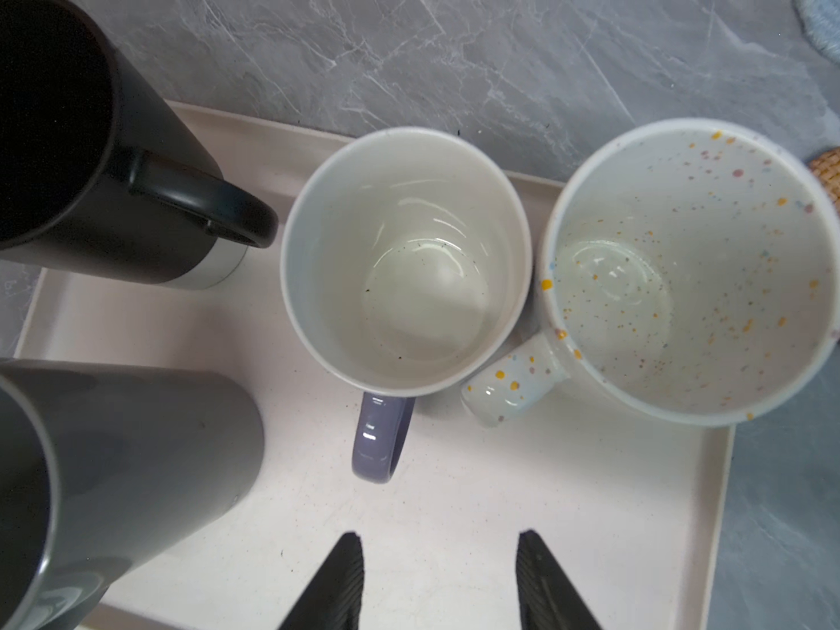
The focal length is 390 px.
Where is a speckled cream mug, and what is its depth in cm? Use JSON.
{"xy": [692, 267], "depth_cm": 17.9}
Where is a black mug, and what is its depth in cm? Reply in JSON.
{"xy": [4, 119], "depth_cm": 15.9}
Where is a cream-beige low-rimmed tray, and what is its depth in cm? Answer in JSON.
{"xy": [496, 475], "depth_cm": 20.4}
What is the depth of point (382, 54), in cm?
23.8
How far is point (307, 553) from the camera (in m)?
0.206
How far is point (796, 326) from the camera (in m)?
0.122
